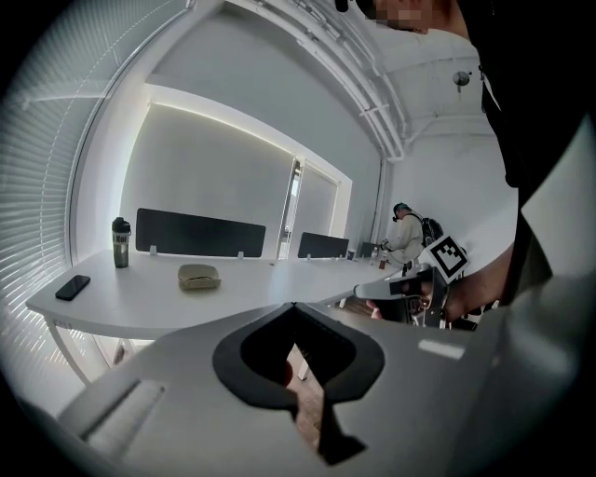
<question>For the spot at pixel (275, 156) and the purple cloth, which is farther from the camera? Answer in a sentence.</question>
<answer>I can't answer that: there isn't a purple cloth in the photo.</answer>
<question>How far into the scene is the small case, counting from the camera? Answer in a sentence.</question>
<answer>That's 49.1cm.</answer>
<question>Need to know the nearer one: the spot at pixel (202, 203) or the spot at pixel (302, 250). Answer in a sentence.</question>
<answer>The nearer one is the spot at pixel (202, 203).</answer>
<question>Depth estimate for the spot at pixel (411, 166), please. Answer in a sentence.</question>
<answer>Its depth is about 261.7cm.</answer>
